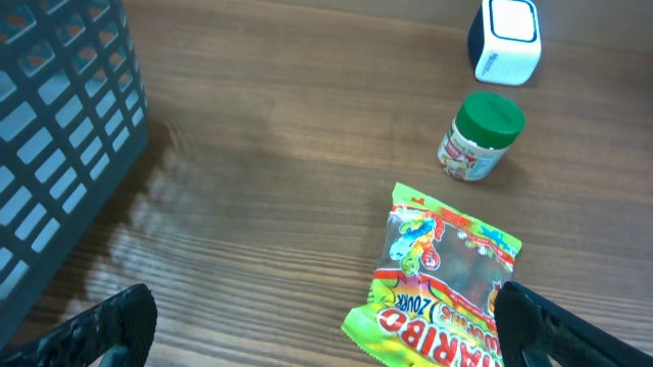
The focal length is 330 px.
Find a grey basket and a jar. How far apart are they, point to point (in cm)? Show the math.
Grey basket: at (73, 102), depth ≈ 25.1 cm
Jar: at (488, 123), depth ≈ 33.8 cm
Difference in the image plane ≈ 35.9 cm
Depth difference = 33.8 - 25.1 = 8.7 cm
Distance = sqrt(difference in the image plane^2 + depth difference^2) = sqrt(35.9^2 + 8.7^2) = 36.9 cm
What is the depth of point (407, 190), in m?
0.344
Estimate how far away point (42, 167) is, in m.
0.240
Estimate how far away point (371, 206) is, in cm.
36.3
